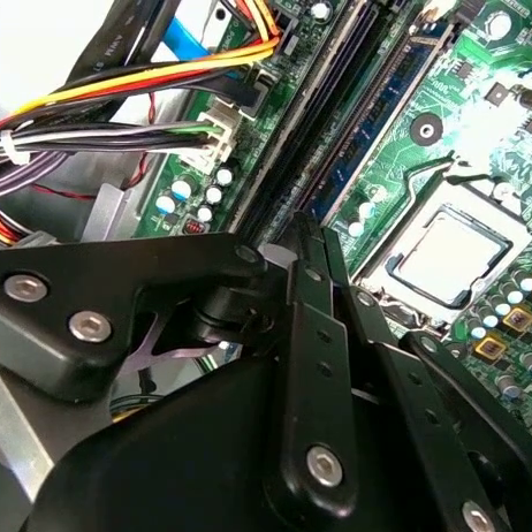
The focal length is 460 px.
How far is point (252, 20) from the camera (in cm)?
12.6
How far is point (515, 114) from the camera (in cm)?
16.3
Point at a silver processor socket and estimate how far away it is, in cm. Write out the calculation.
Location: (463, 233)
Endpoints: (404, 305), (504, 182)
Size in the image = √((504 - 404)² + (305 - 182)²) = 159 px
True size ≈ 6.4 cm
Distance from the camera = focal length · true size / size in the image = 460 · 6.4 / 159 = 18.5 cm
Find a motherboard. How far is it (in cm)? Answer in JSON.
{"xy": [473, 172], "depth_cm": 17.4}
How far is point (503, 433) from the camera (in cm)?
9.8
